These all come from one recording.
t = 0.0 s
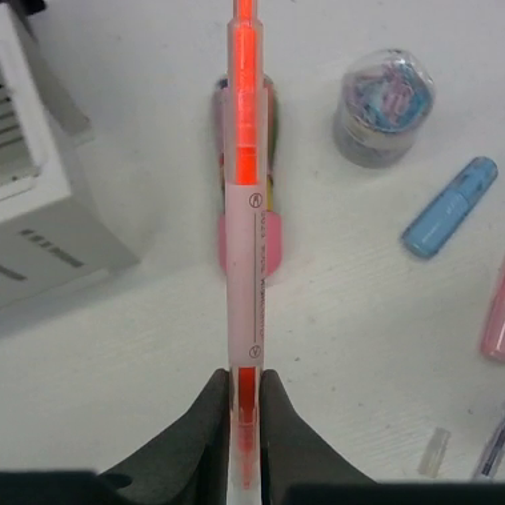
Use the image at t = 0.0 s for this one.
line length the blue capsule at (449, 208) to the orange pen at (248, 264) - 26.9 cm.
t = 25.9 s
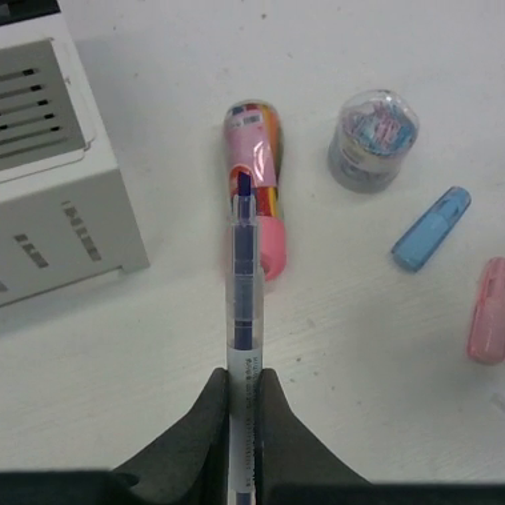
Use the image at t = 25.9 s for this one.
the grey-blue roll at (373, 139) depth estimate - 37.8 cm.
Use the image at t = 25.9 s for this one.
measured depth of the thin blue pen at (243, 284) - 13.1 cm.
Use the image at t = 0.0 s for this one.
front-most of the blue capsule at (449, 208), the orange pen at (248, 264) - The orange pen.
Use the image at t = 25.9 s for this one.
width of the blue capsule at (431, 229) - 2.6 cm.
